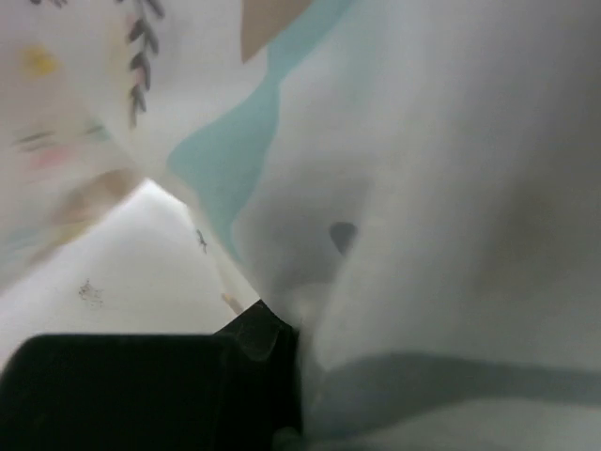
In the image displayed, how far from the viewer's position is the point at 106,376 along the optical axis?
3.2 centimetres

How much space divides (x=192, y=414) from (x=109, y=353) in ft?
0.048

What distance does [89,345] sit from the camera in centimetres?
3.5

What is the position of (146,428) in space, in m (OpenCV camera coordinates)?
(-0.013, 0.018, 0.031)

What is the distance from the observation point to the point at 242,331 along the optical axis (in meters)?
0.083

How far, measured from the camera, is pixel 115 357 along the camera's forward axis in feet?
0.109

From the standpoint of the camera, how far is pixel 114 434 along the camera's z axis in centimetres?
2.9

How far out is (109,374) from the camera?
3.2cm

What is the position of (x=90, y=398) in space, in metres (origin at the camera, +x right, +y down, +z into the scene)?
(-0.017, 0.015, 0.031)

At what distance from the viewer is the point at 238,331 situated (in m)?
0.083

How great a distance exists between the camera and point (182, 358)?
1.53 inches

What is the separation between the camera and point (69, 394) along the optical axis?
0.031 metres

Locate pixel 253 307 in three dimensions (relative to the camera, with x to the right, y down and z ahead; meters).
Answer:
(-0.012, 0.022, 0.099)

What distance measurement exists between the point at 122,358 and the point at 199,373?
1.2 centimetres
